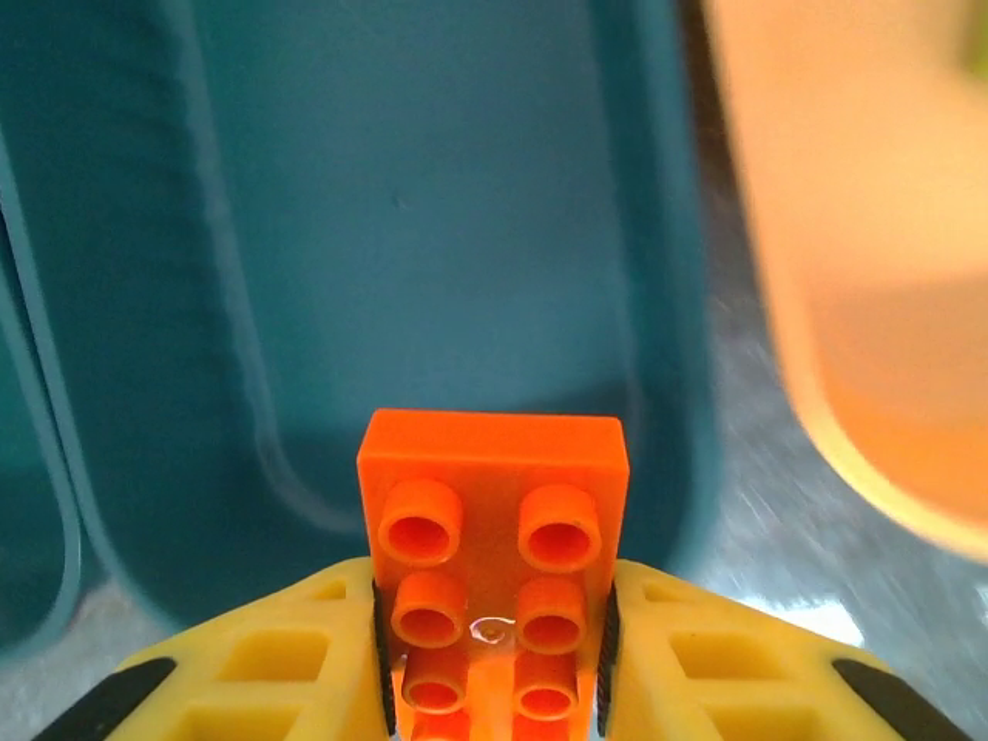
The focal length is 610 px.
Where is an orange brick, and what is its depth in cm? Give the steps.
Pixel: (496, 510)
Opposite edges: (376, 573), (610, 581)
Size in the image = √((610 - 376)² + (581 - 573)²) = 234 px
True size ≈ 3.1 cm
Distance from the camera = focal length · true size / size in the image = 610 · 3.1 / 234 = 8.1 cm
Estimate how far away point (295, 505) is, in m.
0.214
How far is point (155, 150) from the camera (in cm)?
18.9
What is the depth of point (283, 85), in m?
0.197
